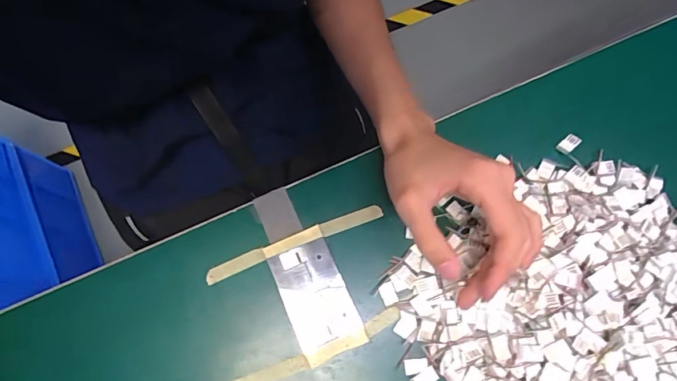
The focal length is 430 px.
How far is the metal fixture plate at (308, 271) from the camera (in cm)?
35.4
